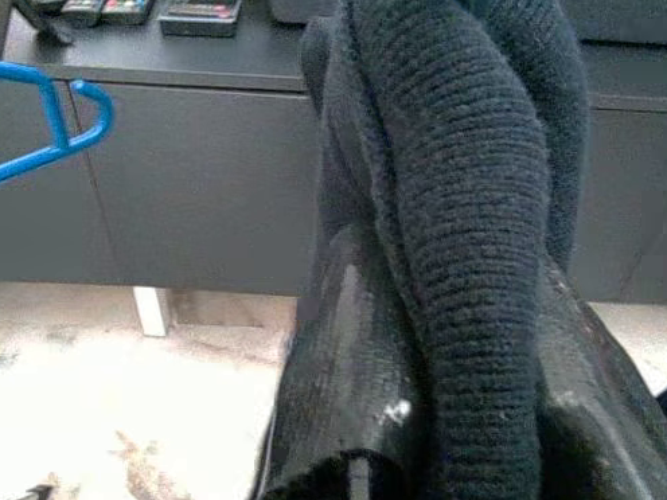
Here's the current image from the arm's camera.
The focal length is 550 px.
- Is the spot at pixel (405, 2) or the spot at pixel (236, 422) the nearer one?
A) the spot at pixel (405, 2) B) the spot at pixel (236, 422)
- A)
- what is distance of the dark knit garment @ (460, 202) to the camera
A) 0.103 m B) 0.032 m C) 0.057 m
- C)
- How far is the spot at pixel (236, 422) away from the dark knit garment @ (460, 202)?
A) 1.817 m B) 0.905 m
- B)
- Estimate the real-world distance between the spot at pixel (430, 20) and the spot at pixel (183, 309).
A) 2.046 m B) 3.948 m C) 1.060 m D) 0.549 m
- C)
